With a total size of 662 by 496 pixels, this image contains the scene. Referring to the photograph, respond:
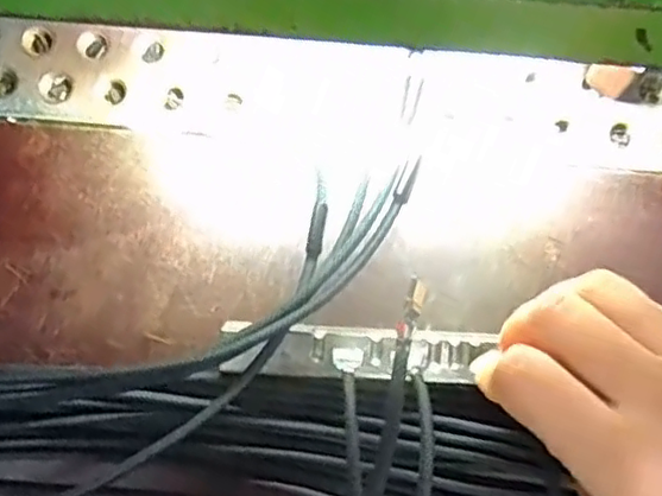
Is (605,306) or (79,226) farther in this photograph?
(79,226)

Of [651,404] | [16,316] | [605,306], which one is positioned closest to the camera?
[651,404]

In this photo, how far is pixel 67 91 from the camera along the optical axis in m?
0.315

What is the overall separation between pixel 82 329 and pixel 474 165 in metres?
0.178

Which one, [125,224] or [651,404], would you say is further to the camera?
[125,224]

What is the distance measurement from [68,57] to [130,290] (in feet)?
0.350

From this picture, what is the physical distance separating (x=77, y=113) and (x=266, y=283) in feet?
0.365

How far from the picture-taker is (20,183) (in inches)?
11.97

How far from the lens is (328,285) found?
27.3 centimetres

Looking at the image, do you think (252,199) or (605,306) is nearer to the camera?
(605,306)

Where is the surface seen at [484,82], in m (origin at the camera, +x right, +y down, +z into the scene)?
(0.067, -0.072, 0.325)

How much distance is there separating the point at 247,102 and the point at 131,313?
103 millimetres

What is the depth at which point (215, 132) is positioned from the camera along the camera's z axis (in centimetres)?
31.7

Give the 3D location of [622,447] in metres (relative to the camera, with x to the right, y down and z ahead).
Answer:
(0.083, 0.057, 0.214)

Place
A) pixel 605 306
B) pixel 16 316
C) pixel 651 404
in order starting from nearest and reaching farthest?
pixel 651 404 < pixel 605 306 < pixel 16 316

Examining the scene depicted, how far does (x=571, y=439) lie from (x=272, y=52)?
197 millimetres

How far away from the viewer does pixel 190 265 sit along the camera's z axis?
30.2 cm

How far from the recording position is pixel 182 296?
0.299 metres

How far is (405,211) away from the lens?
310 millimetres

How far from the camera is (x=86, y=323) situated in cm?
29.9

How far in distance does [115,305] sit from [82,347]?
0.071 feet

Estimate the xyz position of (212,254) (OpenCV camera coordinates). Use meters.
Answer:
(-0.049, 0.003, 0.303)

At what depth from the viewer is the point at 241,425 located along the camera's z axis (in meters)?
0.288
